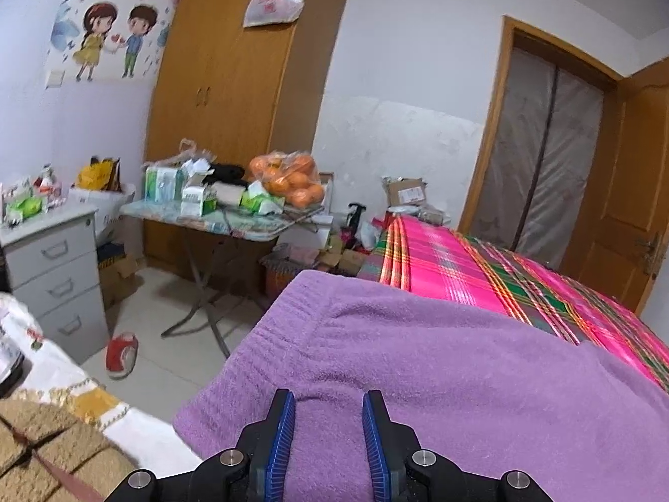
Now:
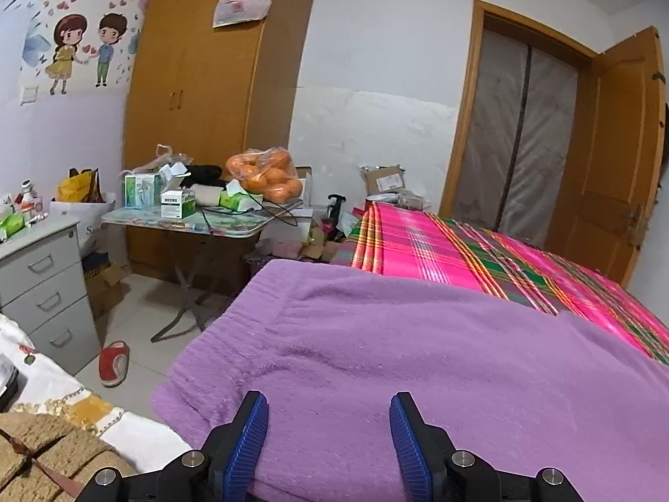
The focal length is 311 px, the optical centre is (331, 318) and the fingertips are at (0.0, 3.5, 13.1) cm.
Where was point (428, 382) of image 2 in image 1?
[464, 411]
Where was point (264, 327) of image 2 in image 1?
[297, 348]
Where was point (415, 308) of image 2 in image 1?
[447, 332]
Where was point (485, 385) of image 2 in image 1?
[520, 415]
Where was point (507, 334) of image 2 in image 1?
[536, 363]
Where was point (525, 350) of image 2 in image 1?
[554, 383]
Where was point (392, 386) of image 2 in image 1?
[429, 415]
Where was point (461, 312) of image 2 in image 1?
[493, 338]
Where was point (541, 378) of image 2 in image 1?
[568, 412]
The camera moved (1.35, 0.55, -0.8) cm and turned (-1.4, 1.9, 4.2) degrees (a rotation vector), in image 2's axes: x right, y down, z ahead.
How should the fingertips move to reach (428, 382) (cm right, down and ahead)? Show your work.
Same point in image 1: (464, 411)
Lens distortion: too large to triangulate
Estimated depth ≈ 14.6 cm
Right of the camera ≈ 4.7 cm
Down from the camera ≈ 3.2 cm
Offset = (right, down, depth) − fingertips = (4.7, 3.2, 14.6) − (0.0, 3.5, 13.1) = (4.7, -0.3, 1.5) cm
Would closing now pinch that exact spot? no
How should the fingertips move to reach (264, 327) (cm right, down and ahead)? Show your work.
Same point in image 1: (297, 348)
Lens distortion: small
Corrected for the turn = (297, 348) rotated by (1.4, -1.9, -4.2) degrees = (289, 343)
Disparity in x = 289 − 264 = 25 px
Pixels from centre = 289 − 331 = -42 px
Depth = (focal length × move right − pixels from centre × move ahead) / disparity = (311 × 1.35 − (-42) × (-0.8)) / 25 = (419.85 − 33.6) / 25 = 386.25 / 25 = 15.4 cm
Right of the camera = (x − centre x) × depth / focal length = (264 − 331) × 15.4 / 311 = -3.3 cm
Down from the camera = (y − centre y) × depth / focal length = (327 − 318) × 15.4 / 311 = 0.4 cm
Offset = (right, down, depth) − fingertips = (-3.3, 0.4, 15.4) − (0.0, 3.5, 13.1) = (-3.3, -3.1, 2.3) cm
Would closing now pinch that exact spot? no
